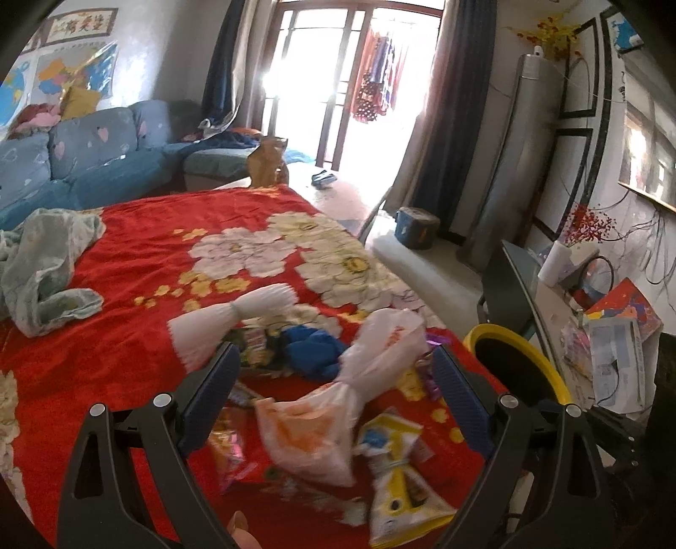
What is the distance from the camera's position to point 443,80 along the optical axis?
1407 mm

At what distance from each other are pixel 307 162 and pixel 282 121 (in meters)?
0.806

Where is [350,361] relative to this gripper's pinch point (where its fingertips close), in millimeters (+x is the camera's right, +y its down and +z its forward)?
(12, 33, 72)

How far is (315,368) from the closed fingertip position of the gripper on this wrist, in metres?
0.102

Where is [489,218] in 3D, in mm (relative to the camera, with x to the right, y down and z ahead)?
(1113, -424, 1612)

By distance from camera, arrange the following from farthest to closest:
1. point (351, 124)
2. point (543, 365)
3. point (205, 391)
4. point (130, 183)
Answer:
point (351, 124), point (130, 183), point (543, 365), point (205, 391)

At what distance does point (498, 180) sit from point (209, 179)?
207.3cm

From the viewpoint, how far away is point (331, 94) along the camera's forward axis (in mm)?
2023

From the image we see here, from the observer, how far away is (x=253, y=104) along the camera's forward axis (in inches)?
86.35

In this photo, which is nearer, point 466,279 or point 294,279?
point 294,279

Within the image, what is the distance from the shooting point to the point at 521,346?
41.4 cm

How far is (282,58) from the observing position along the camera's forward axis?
6.310 ft

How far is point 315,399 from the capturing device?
0.168m

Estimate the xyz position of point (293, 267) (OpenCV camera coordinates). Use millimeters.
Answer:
(-60, -13, 362)

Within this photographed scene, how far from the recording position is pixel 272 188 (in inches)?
25.90

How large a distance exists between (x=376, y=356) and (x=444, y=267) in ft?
5.568

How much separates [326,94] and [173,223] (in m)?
2.360

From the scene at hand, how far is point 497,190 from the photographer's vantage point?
4.969ft

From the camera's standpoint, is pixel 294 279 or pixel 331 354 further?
pixel 294 279

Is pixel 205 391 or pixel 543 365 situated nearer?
pixel 205 391

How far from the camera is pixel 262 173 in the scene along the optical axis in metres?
0.968

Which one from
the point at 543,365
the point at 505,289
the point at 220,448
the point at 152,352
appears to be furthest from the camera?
the point at 505,289

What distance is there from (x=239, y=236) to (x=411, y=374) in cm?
34.0

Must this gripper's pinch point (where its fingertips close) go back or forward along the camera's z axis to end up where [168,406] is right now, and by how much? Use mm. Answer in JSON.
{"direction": "back", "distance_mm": 71}

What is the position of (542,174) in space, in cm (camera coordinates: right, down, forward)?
(150.9, -75.2, 133.5)

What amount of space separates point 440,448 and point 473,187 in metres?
2.097

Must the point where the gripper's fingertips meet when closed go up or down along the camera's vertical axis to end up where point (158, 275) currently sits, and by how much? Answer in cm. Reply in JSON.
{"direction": "up", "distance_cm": 3.8}
